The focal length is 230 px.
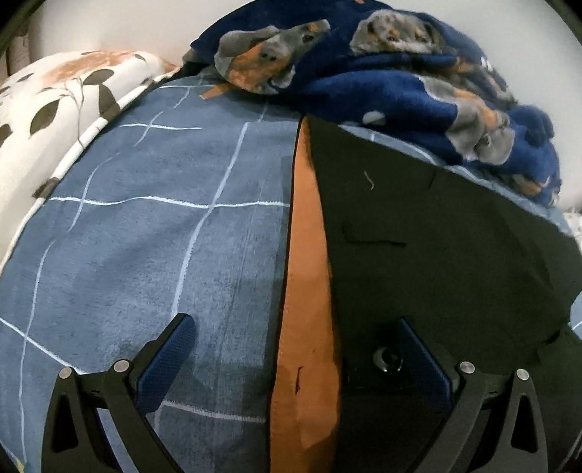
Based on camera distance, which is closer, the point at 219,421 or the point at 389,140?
the point at 219,421

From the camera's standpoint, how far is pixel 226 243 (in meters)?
0.14

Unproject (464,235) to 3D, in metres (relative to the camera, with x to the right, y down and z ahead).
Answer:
(0.130, -0.002, 0.141)

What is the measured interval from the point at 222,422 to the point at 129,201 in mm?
162

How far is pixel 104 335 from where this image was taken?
0.297 ft

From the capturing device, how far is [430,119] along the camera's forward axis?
20.5 centimetres

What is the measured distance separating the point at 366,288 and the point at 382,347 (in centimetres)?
3.3

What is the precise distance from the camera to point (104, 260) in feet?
0.38

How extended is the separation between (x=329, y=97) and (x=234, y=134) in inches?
4.14

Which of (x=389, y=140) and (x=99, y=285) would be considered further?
(x=389, y=140)

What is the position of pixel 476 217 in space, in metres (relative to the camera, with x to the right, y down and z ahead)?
(0.160, -0.019, 0.155)

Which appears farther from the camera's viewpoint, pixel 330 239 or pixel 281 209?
pixel 281 209

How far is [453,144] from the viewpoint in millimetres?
225

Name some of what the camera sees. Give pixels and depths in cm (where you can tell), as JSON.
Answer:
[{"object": "floral pillow", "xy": [53, 116]}, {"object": "blue checked bedsheet", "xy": [159, 226], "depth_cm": 13.8}, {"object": "button", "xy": [386, 359], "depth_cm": 9.7}]

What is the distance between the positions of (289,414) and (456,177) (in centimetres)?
23.9

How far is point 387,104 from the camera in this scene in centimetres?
20.1

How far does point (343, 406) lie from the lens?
85mm

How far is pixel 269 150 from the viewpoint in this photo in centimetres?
19.5
